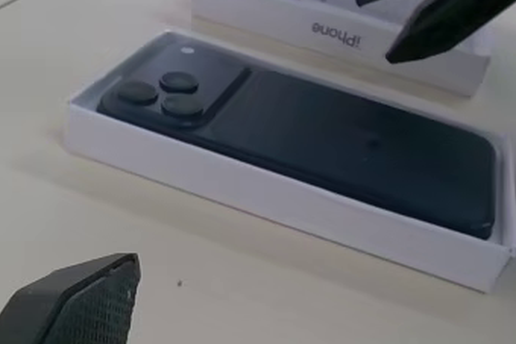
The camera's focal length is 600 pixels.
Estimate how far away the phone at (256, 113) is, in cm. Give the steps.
Actual span: about 16.1 cm
Edge pixels: (117, 68), (495, 192)
Span in pixels = sqrt((495 - 117)^2 + (192 - 68)^2) = 398 px
Distance = focal length * actual span / span in pixels = 600 * 16.1 / 398 = 24.3 cm
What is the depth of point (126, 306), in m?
0.098
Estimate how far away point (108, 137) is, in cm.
22.2
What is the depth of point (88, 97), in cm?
23.1
